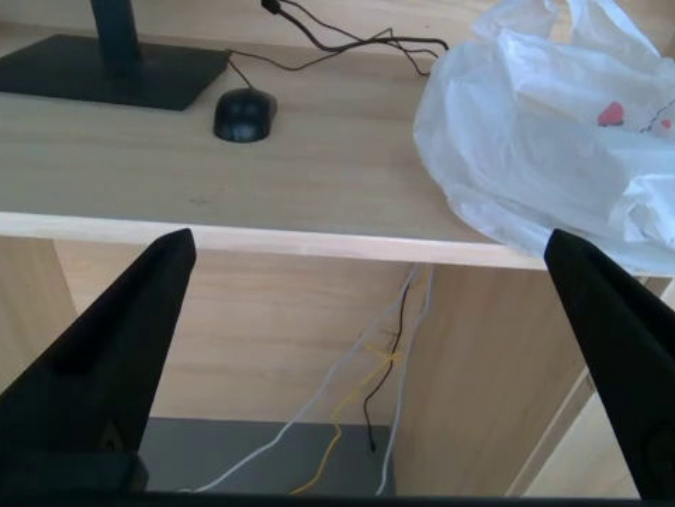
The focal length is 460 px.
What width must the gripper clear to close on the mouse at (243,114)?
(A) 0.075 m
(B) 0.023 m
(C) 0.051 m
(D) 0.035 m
(C)
